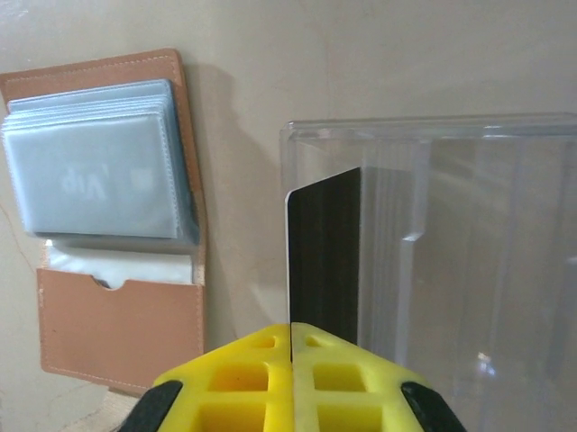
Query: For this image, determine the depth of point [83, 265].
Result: Approximately 18.0cm.
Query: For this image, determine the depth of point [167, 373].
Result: Approximately 6.6cm.
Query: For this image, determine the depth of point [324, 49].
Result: Approximately 12.5cm.
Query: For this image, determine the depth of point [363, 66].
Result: Approximately 12.2cm.
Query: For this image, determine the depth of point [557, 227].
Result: Approximately 11.5cm.
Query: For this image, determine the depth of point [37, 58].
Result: Approximately 16.8cm.
